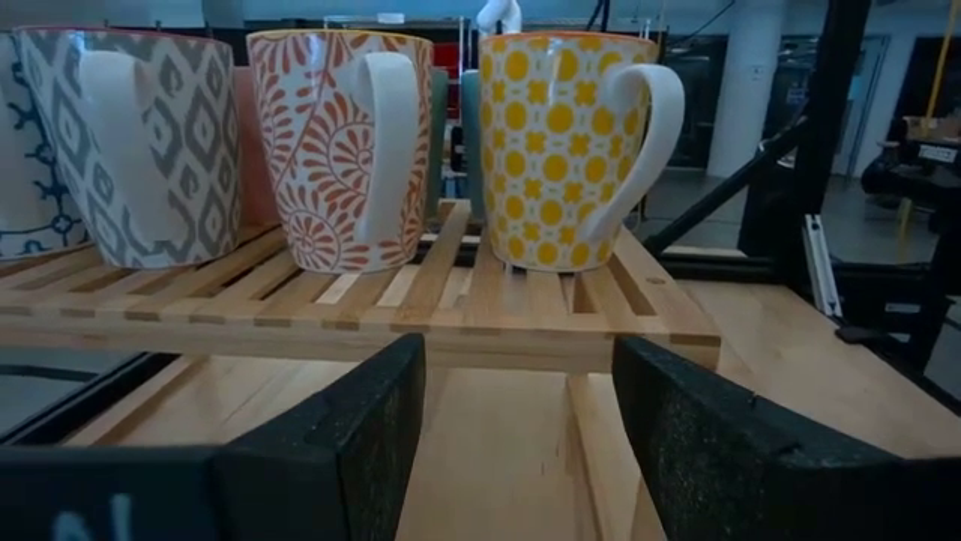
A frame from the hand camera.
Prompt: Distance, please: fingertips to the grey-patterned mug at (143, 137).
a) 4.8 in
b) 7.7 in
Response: b) 7.7 in

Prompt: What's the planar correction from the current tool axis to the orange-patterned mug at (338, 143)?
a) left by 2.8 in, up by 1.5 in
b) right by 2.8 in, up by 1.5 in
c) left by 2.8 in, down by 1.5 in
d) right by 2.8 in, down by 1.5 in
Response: a) left by 2.8 in, up by 1.5 in

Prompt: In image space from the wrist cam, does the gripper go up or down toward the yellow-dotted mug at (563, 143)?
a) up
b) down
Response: a) up

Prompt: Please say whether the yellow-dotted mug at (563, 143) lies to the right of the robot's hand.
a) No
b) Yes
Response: b) Yes

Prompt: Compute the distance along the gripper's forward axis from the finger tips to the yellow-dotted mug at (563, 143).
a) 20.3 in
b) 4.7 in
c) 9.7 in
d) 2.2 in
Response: b) 4.7 in

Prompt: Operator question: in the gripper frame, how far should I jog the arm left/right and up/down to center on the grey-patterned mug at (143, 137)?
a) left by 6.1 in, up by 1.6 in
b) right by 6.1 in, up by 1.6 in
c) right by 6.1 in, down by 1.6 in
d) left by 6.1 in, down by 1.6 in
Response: a) left by 6.1 in, up by 1.6 in

